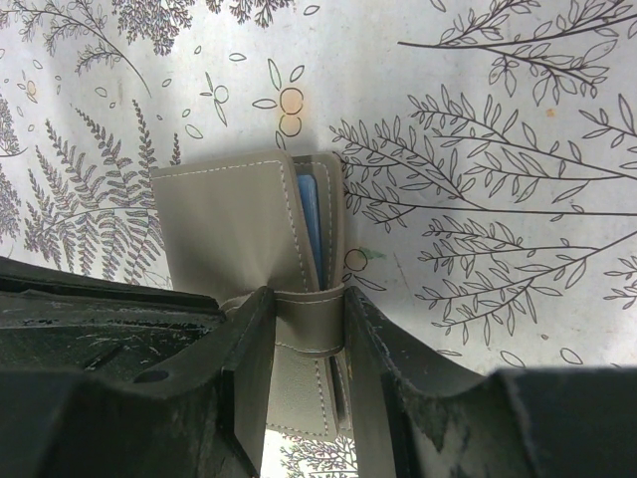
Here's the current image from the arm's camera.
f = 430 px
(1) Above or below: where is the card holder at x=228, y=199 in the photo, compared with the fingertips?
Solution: above
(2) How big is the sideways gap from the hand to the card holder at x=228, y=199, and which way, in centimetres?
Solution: 2.8 centimetres to the left
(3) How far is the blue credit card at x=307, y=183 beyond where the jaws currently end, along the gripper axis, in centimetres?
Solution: 2.2 centimetres
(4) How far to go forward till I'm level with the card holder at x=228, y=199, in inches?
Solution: 0.9 inches
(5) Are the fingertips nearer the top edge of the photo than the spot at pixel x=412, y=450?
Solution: yes
